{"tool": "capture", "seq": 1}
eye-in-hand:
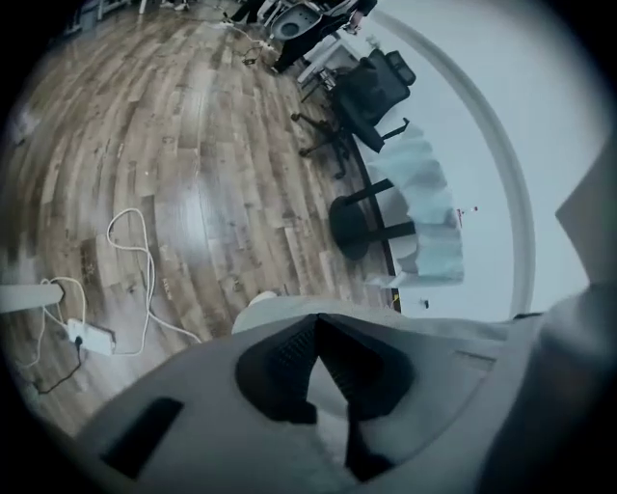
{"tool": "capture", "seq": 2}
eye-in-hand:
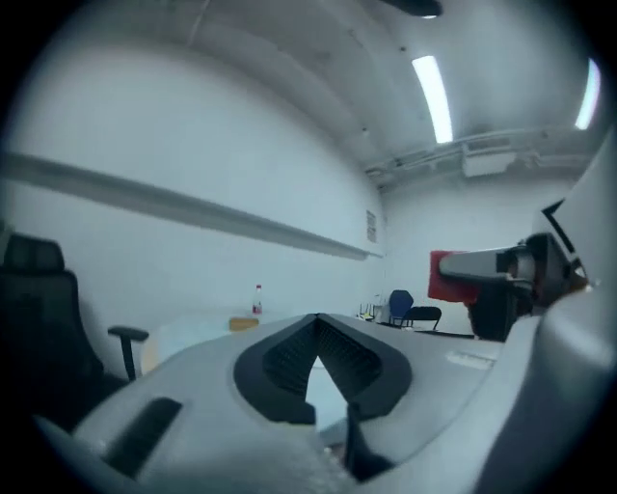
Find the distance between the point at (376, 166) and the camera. approx. 87.2 in
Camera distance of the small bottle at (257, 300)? approx. 36.9 in
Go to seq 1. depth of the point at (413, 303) approx. 54.4 in
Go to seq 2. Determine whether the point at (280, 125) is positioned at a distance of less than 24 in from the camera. no
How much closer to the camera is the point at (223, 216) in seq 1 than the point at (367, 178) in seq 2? 72.2 in
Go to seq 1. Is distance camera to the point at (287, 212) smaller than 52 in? yes
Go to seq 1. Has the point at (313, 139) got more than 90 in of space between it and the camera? no
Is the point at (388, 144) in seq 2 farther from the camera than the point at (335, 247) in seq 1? yes
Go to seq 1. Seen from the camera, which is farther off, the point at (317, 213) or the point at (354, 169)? the point at (354, 169)
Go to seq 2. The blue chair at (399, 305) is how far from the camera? approx. 81.8 in
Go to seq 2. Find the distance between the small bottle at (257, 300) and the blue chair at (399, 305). approx. 87.5 in
